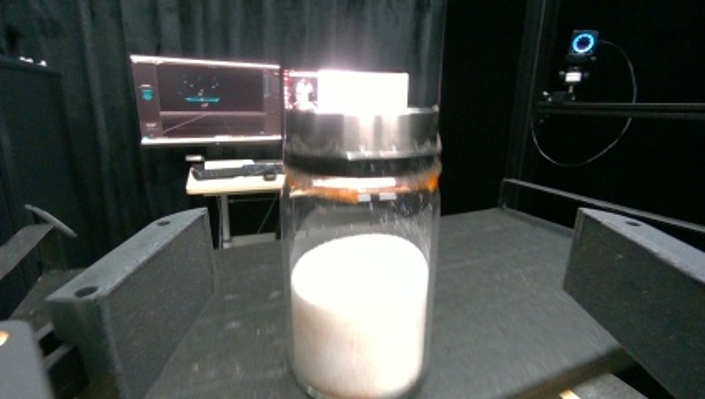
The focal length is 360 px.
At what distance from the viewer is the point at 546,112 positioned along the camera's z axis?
127.8 centimetres

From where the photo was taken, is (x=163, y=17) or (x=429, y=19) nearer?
(x=163, y=17)

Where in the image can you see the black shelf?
(516, 306)

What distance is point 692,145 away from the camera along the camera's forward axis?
937 millimetres

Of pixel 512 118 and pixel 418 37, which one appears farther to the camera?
pixel 418 37

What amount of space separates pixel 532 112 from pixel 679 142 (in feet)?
1.376

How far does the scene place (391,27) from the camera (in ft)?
7.113

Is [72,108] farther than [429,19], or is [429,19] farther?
[429,19]

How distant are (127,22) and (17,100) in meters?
0.697

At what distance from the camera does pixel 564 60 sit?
3.974 feet

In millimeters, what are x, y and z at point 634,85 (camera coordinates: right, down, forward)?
(853, -347, 1083)

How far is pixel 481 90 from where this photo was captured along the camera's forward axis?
1336mm

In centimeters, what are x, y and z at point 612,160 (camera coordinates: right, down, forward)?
(80.8, -12.4, 111.2)

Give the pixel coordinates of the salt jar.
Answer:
(358, 250)

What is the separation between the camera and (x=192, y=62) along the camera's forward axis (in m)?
1.662

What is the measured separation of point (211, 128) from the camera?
1763mm

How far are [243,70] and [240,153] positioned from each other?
420mm

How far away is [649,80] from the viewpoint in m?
1.051

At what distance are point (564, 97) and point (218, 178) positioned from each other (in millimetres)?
1356
